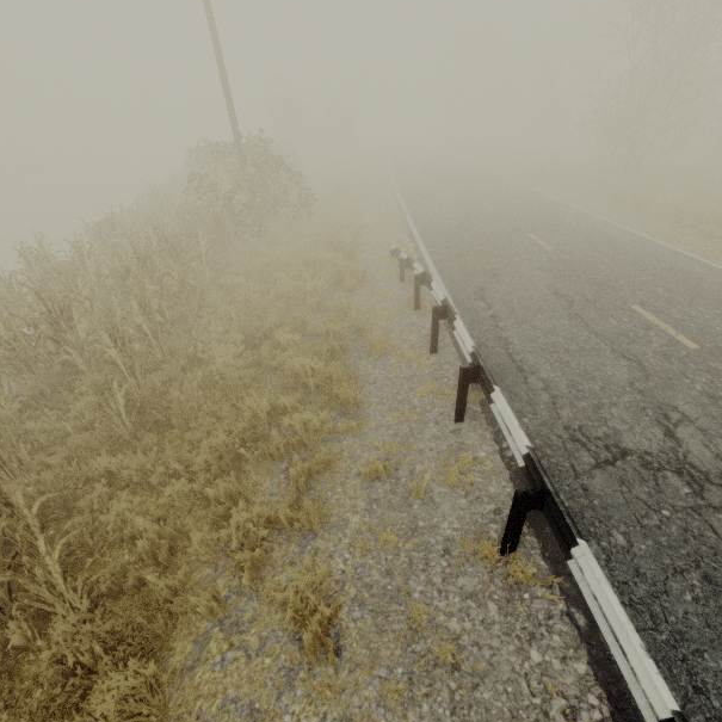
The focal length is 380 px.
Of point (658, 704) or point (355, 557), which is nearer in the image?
point (658, 704)

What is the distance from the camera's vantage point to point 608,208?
16899mm

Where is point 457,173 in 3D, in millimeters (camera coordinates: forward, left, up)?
(26826, -6732, 13057)

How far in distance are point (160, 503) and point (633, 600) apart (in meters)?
5.00

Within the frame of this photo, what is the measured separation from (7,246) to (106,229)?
30.4 ft

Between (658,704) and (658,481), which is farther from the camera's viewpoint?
(658,481)

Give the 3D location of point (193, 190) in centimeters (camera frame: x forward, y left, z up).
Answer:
(1372, 599, 611)

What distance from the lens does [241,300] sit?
9.96 meters

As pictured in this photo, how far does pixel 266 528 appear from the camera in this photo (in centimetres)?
433

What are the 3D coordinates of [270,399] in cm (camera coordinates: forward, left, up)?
(611, 146, -61)

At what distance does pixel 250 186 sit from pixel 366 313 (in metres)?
9.84

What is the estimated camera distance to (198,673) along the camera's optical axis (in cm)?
322

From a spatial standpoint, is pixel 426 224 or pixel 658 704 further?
pixel 426 224

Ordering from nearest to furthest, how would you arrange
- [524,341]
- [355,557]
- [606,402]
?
[355,557]
[606,402]
[524,341]

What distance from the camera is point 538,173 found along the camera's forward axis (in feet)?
81.4

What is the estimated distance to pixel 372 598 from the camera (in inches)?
143

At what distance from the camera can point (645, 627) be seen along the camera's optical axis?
3.17 m

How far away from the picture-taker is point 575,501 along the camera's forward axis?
422 centimetres

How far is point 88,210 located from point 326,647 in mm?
31248

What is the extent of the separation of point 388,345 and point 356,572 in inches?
181

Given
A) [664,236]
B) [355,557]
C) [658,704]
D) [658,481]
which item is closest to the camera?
[658,704]

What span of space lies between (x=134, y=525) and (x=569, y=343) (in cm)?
724

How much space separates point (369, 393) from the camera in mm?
6378
